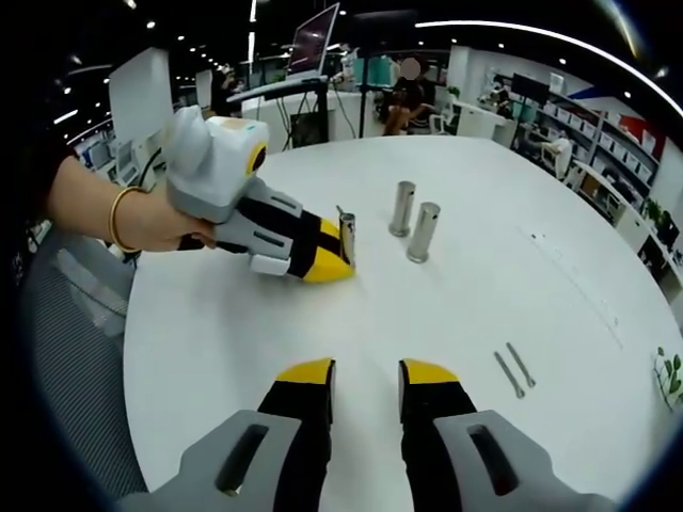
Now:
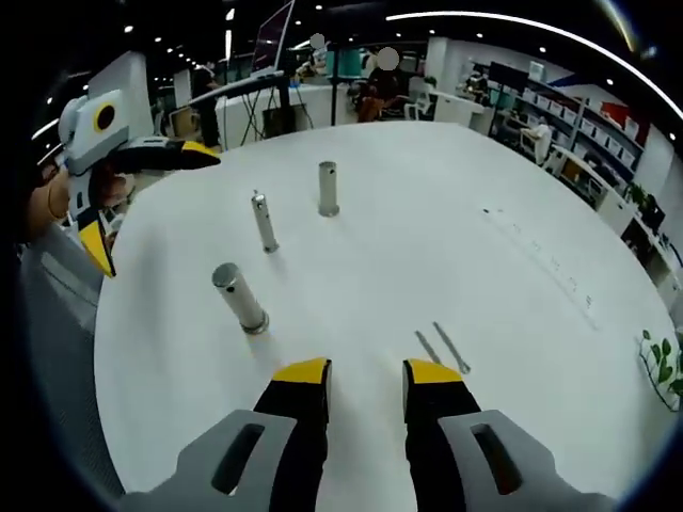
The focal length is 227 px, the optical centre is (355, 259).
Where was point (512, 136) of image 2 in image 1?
[533, 149]
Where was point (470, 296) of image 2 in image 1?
[529, 318]
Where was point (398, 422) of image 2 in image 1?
hidden
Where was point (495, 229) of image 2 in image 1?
[542, 254]
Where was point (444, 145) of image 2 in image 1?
[485, 164]
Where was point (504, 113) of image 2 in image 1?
[525, 126]
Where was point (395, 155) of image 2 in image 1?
[445, 173]
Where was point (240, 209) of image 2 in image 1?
hidden
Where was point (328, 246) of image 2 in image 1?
[405, 268]
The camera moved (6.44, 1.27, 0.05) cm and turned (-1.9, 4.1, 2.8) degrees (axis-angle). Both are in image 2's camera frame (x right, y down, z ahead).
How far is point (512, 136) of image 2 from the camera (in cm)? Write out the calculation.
In image 1: (533, 149)
Lens distortion: too large to triangulate
Estimated depth ≈ 286.5 cm
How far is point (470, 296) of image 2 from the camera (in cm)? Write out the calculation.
In image 1: (529, 318)
Lens distortion: too large to triangulate
Estimated depth ≈ 20.1 cm
